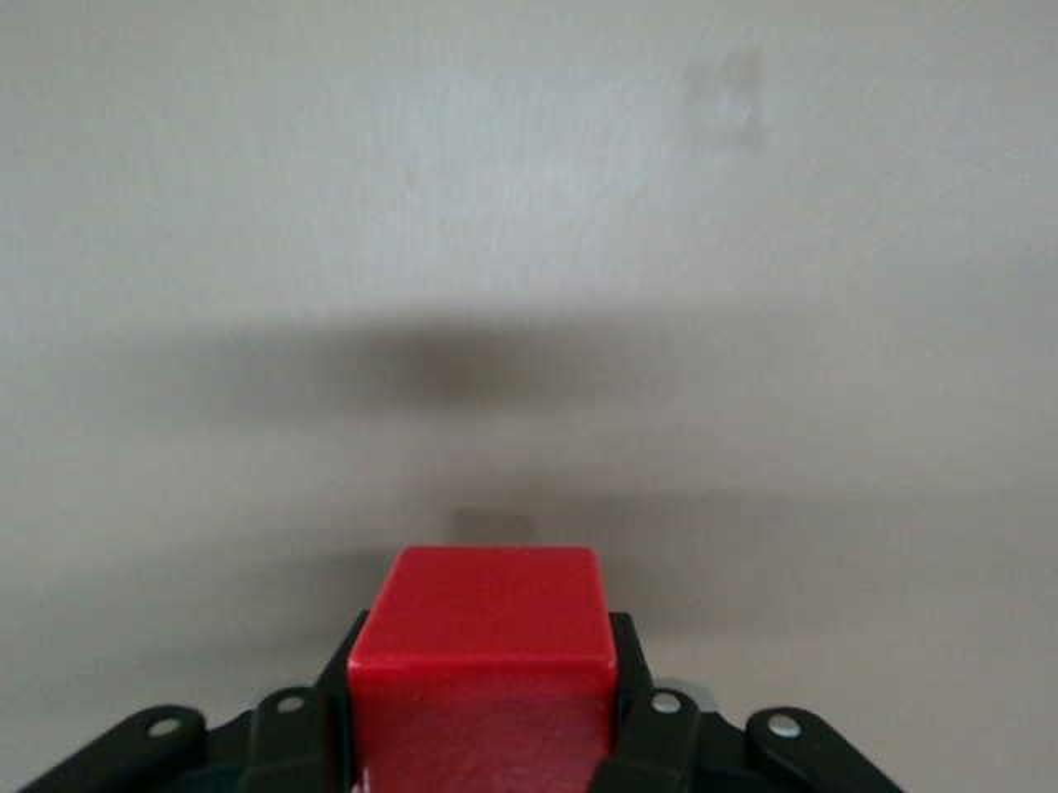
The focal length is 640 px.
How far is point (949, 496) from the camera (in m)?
0.215
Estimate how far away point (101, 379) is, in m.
0.188
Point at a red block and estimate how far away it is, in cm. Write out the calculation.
Location: (483, 660)
Endpoints: (347, 669), (615, 669)
Size in pixels = 615 - 347 = 268 px
Physical size: about 5.0 cm
Distance = focal length * physical size / size in pixels = 640 * 5.0 / 268 = 11.9 cm
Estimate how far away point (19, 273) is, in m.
0.181
